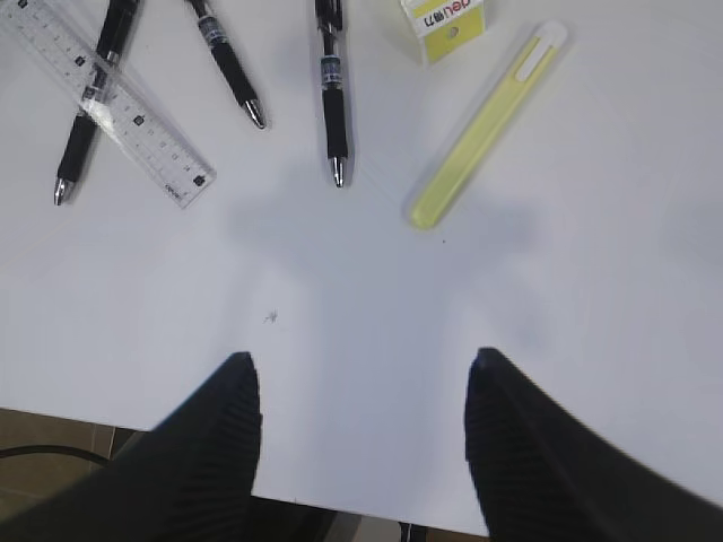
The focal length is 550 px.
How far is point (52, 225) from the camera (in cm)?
33.7
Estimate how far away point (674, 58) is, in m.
0.289
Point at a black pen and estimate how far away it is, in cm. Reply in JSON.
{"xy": [66, 177], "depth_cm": 32.8}
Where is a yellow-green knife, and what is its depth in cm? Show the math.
Location: (543, 47)
Endpoints: (417, 226), (560, 24)
Span in pixels = sqrt((560 - 417)**2 + (226 - 24)**2) = 247 px
Real span ~ 12.8 cm
Depth = focal length * real span / span in pixels = 550 * 12.8 / 247 = 28.5 cm
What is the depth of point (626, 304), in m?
0.285
